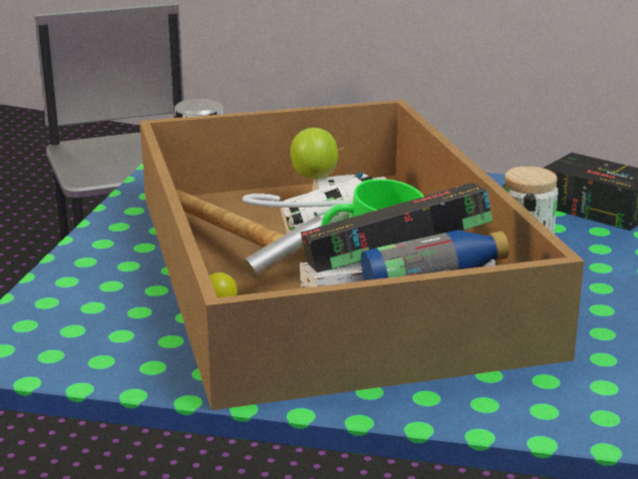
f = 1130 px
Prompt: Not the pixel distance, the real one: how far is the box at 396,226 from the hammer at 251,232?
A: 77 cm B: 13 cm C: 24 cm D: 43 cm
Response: C

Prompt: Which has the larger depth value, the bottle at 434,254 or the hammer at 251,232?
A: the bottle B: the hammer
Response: B

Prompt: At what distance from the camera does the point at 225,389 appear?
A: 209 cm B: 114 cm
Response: B

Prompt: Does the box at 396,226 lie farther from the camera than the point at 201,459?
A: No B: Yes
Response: A

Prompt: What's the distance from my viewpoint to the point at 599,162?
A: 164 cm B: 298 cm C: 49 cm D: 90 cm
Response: A

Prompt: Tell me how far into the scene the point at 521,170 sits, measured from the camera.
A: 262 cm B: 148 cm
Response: B

